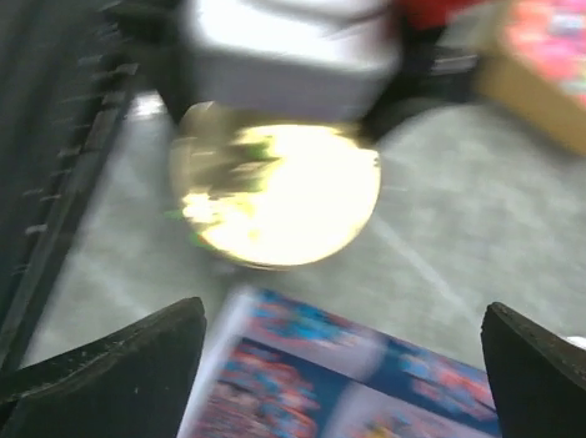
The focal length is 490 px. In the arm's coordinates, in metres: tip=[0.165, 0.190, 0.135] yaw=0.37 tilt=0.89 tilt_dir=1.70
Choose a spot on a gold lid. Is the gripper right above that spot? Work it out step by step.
Gold lid: pixel (276, 191)
Spot straight below the gripper: (284, 281)
Error right in the picture ≈ -0.013 m
Error up in the picture ≈ 0.042 m
Picture right, in the arm's axes = (cos(yaw), sin(yaw)) = (cos(0.37), sin(0.37)) = (0.932, 0.362)
Picture up, in the arm's axes = (-sin(yaw), cos(yaw)) = (-0.362, 0.932)
Move = error right · picture right + error up · picture up = -0.013 · (0.932, 0.362) + 0.042 · (-0.362, 0.932) = (-0.027, 0.034) m
New position = tip + move = (0.165, 0.190) + (-0.027, 0.034) = (0.138, 0.224) m
Length of the move = √((-0.027)² + 0.034²) = 0.043 m
Lined up (within 0.02 m)? 0.043 ≥ 0.02, so no
